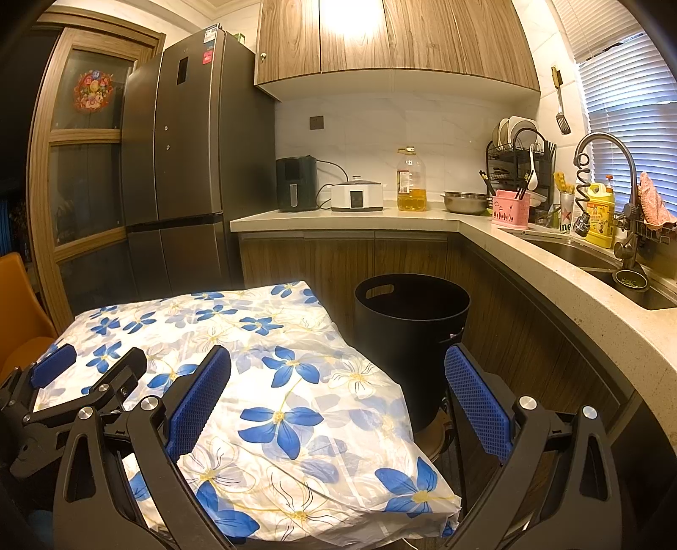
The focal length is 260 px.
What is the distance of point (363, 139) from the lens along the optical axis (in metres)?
1.401

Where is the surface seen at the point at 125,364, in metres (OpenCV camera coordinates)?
(-0.121, 0.051, 0.107)

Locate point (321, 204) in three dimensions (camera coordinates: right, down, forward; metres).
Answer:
(-0.090, -0.417, 1.482)

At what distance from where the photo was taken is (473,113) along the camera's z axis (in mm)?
1204

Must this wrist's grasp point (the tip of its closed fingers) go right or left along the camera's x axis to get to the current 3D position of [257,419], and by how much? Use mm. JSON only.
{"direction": "left", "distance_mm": 103}

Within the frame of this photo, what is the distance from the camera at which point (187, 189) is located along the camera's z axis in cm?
95.8

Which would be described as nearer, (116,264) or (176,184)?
(176,184)

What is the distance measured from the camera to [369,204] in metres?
1.227

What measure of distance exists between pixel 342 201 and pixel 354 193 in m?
0.071

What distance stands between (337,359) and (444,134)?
1464 millimetres

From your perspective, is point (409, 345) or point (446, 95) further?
point (446, 95)

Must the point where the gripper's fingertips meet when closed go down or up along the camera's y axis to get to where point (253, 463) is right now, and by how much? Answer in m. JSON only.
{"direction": "down", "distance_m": 0.178}

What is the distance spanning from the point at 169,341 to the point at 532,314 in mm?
726

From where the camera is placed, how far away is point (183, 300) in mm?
635

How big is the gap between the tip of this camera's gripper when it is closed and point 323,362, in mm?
300

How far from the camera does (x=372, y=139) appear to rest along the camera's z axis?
139.2 cm

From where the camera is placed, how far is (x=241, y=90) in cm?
99.5

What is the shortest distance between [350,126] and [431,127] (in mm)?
489

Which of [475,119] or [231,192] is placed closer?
[231,192]

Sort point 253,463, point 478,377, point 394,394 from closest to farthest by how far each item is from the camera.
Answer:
1. point 478,377
2. point 253,463
3. point 394,394

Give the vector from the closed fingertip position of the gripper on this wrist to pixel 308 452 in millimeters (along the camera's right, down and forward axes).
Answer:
(-33, 165, 120)

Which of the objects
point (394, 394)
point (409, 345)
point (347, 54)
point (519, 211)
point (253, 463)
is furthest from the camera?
point (347, 54)

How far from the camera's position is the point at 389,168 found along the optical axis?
1425 mm

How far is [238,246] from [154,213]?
479mm

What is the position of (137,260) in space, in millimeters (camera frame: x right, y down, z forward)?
(-1123, -92, 1157)

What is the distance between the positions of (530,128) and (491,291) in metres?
0.924

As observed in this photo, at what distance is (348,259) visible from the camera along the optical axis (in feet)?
3.526
